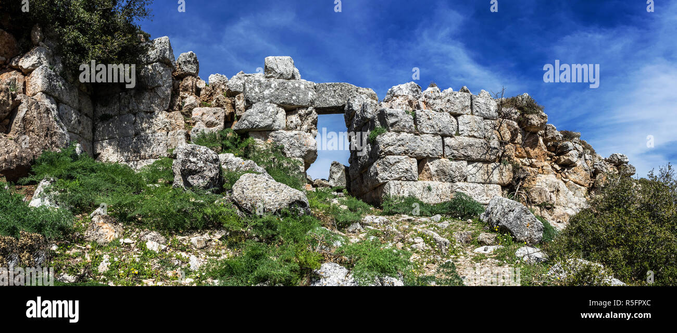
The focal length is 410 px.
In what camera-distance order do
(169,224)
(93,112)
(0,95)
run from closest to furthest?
(169,224) < (0,95) < (93,112)

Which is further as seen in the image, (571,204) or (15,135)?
(571,204)

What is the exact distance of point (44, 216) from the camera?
280 inches

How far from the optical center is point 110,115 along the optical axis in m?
13.5

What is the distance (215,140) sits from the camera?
12.9m

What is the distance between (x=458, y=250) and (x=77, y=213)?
799 centimetres

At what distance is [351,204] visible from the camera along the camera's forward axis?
1158 centimetres

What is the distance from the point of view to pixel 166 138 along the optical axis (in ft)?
43.6

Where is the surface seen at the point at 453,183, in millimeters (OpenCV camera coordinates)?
(3681, 551, 13031)

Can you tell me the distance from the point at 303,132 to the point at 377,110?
262 cm

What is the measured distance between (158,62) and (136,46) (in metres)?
0.85

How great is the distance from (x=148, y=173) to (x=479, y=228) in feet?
28.3

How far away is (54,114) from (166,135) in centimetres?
311

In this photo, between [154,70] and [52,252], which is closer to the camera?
[52,252]

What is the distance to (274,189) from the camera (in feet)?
29.0

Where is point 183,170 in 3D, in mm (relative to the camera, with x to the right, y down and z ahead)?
(-3683, 99, 9633)

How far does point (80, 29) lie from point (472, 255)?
12258 millimetres

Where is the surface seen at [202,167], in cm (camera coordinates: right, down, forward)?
(-327, 1, 975)

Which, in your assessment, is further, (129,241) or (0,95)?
(0,95)

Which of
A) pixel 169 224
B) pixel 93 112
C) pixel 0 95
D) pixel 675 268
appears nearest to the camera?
pixel 675 268

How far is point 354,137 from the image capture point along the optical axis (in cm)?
1453

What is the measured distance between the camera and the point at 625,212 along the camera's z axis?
298 inches

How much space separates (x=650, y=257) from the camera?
6719 mm
